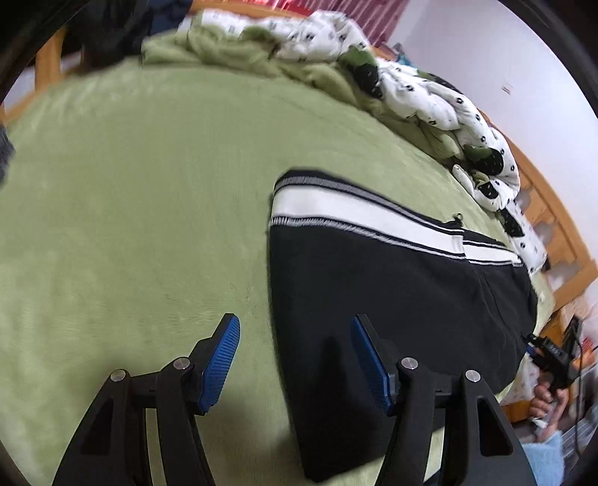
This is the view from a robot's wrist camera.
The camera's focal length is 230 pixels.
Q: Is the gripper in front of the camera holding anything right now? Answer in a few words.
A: No, its jaws are empty
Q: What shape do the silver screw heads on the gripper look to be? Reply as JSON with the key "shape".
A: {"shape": "round"}
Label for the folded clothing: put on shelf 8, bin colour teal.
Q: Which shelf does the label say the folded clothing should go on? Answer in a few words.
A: Shelf 8
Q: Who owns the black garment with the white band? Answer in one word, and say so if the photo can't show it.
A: Unknown
Q: How far from the green bed cover at [130, 205] is the white flowered quilt at [429, 97]?
A: The actual distance between the white flowered quilt at [429, 97] and the green bed cover at [130, 205] is close to 790 mm.
Q: Say how far the spot at pixel [403, 93] is from the spot at pixel [310, 106].
A: Measured point to point, the spot at pixel [403, 93] and the spot at pixel [310, 106] are 327 mm apart.
Q: is the green bed cover at [130, 205] more distant from the lens than the spot at pixel [414, 113]
A: nope
